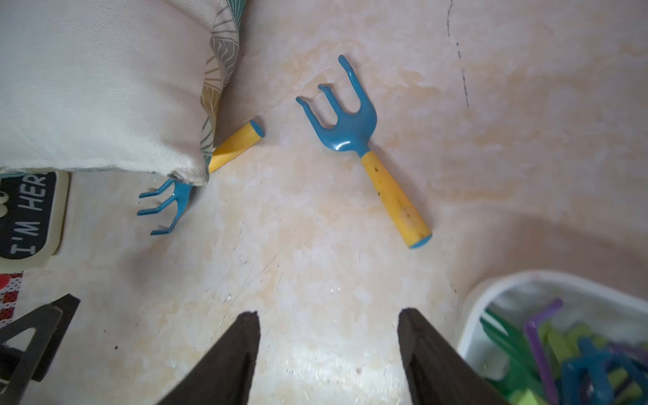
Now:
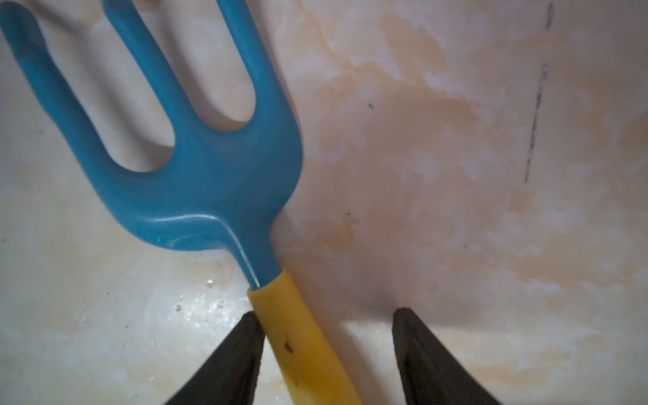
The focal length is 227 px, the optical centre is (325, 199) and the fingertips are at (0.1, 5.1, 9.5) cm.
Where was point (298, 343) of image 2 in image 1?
[379, 169]
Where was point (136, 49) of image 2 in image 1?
[328, 98]
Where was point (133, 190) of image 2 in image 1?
[327, 135]
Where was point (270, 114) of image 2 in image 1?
[365, 106]
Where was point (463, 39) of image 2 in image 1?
[428, 70]
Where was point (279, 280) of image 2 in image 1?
[371, 151]
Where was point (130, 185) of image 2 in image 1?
[327, 133]
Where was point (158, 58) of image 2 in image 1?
[334, 98]
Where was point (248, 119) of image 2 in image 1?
[358, 111]
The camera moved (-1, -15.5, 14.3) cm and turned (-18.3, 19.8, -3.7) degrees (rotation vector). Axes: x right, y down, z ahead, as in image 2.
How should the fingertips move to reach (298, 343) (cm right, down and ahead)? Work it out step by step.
Same point in image 1: (379, 169)
Lens distortion: small
Corrected for the turn = (379, 169) rotated by (18.3, -19.8, 3.7) degrees = (305, 92)
Disparity in y = 92 - 343 = -251 px
Pixels from centre = 92 - 199 = -107 px
Depth = (focal length * move down - pixels from centre * move ahead) / disparity = (227 * (-15.5) - (-107) * 14.3) / (-251) = (-3518.5 - (-1530.1)) / (-251) = -1988.4 / (-251) = 7.9 cm
Right of the camera: about -0.9 cm
Down from the camera: about 4.7 cm
Offset = (right, down, depth) - fingertips = (-0.9, 4.7, 7.9) - (0.1, 5.1, 9.5) = (-1.0, -0.4, -1.6) cm
Between the fingers? maybe
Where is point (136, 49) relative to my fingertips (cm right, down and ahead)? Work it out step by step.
Same point in image 1: (328, 98)
Lens distortion: small
Corrected for the turn = (328, 98) rotated by (18.3, -19.8, 3.7) degrees = (248, -21)
Disparity in x = 248 - 136 = 112 px
Pixels from centre = 248 - 325 = -77 px
Depth = (focal length * move right - pixels from centre * move ahead) / disparity = (227 * (-1) - (-77) * 14.3) / 112 = (-227 - (-1101.1)) / 112 = 874.1 / 112 = 7.8 cm
Right of the camera: about -6.5 cm
Down from the camera: about -4.8 cm
Offset = (right, down, depth) - fingertips = (-6.5, -4.8, 7.8) - (0.1, 5.1, 9.5) = (-6.6, -9.9, -1.7) cm
Between the fingers? no
